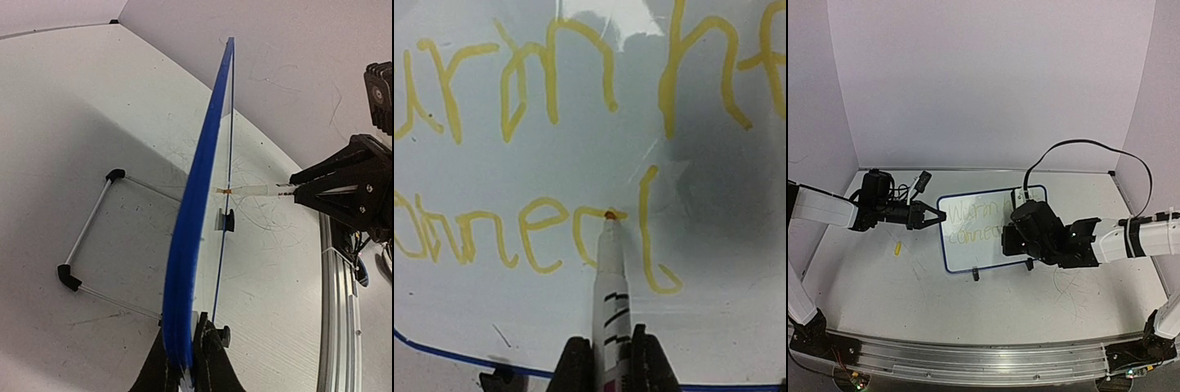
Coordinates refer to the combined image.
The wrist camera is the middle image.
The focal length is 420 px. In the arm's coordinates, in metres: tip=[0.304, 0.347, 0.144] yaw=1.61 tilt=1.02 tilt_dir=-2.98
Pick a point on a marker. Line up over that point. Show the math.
Marker: pixel (610, 277)
Spot straight below the gripper: (664, 362)
Offset right in the picture ~ -0.003 m
Offset up in the picture ~ 0.021 m
Picture right, in the arm's axes = (cos(yaw), sin(yaw)) = (cos(1.61), sin(1.61)) = (-0.039, 0.999)
Picture up, in the arm's axes = (-sin(yaw), cos(yaw)) = (-0.999, -0.039)
Move = offset right * picture right + offset up * picture up = -0.003 * (-0.039, 0.999) + 0.021 * (-0.999, -0.039) = (-0.021, -0.004) m
Target = tip + move = (0.304, 0.347) + (-0.021, -0.004) = (0.283, 0.343) m
Length of the move = sqrt((-0.021)**2 + (-0.004)**2) = 0.021 m
Lined up before moving (within 0.02 m)? 0.021 >= 0.02, so no
